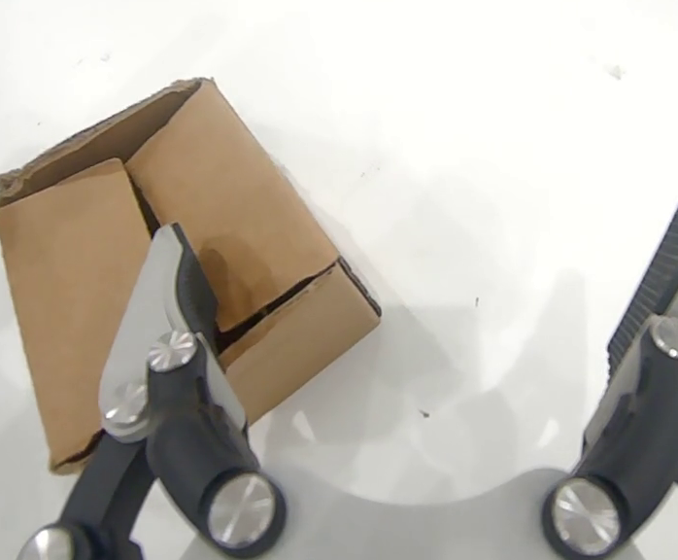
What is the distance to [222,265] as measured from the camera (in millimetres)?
137

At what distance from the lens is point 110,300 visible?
0.140 metres

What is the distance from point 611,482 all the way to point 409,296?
0.439ft

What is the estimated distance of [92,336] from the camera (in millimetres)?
139

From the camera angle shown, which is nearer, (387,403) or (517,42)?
(387,403)

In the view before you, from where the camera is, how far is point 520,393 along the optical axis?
0.583 feet

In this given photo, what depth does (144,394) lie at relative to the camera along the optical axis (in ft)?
0.292

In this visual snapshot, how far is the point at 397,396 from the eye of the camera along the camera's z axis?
0.186 meters

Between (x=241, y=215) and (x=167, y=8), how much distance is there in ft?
0.687

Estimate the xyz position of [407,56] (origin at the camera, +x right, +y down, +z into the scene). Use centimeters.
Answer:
(3.7, -11.8, 22.9)

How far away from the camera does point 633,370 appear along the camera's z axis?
0.072 m

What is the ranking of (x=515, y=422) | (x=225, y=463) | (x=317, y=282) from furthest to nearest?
1. (x=515, y=422)
2. (x=317, y=282)
3. (x=225, y=463)

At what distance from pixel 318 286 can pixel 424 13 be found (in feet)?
0.617

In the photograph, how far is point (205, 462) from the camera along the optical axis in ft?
0.249

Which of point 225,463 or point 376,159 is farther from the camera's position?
point 376,159

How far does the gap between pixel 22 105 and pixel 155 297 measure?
0.237 metres

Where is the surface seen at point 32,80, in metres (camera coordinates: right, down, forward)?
(-0.175, -0.113, 0.268)

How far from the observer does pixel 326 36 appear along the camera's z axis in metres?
0.242

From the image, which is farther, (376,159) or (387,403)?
(376,159)

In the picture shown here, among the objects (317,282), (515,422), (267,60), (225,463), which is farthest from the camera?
(267,60)

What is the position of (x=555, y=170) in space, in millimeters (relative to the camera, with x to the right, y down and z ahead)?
(100, -49, 198)

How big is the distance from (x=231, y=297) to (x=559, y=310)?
12.7cm

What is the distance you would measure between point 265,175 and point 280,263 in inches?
1.06
